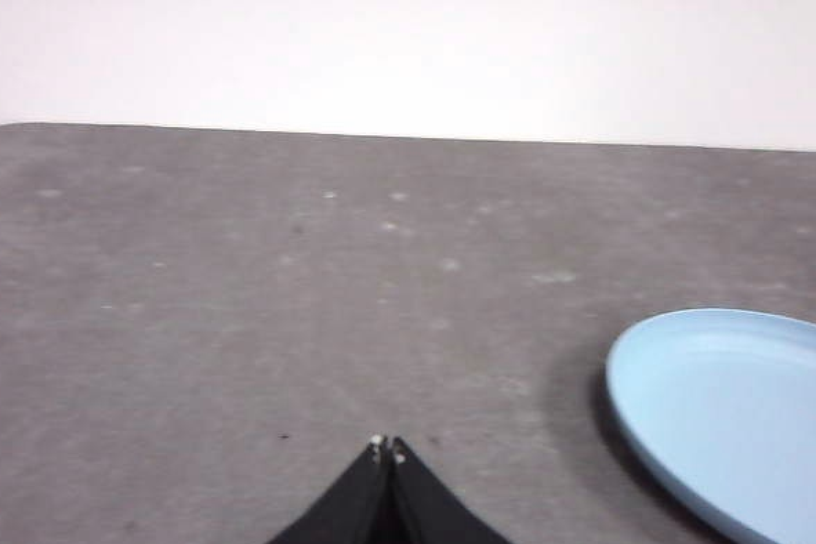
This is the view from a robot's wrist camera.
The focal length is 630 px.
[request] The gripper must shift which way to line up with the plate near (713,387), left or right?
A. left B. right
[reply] B.
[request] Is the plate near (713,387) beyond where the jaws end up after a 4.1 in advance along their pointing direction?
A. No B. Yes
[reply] B.
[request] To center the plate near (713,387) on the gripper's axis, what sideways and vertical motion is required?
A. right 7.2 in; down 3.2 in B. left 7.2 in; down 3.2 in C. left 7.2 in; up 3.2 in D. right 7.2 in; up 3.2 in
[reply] A.
